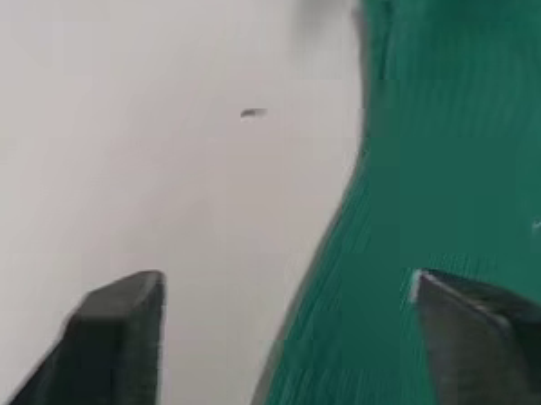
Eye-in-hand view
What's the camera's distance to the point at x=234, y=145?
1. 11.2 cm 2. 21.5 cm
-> 2
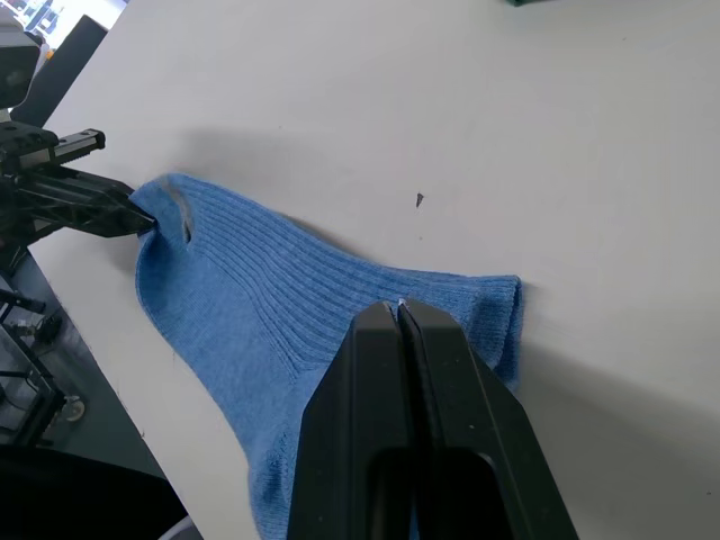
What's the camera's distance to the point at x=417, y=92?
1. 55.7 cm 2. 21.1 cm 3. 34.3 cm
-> 2
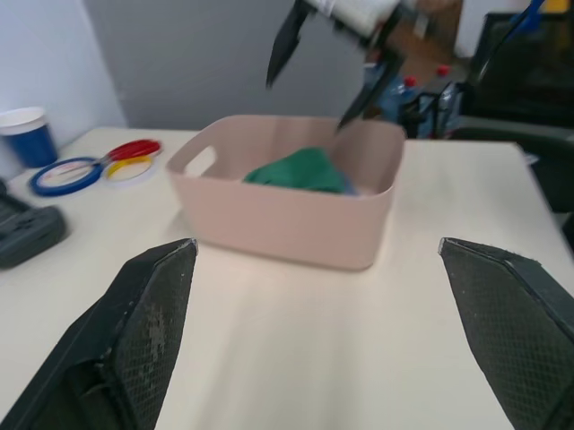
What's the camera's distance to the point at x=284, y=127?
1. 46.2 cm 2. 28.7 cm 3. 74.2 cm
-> 1
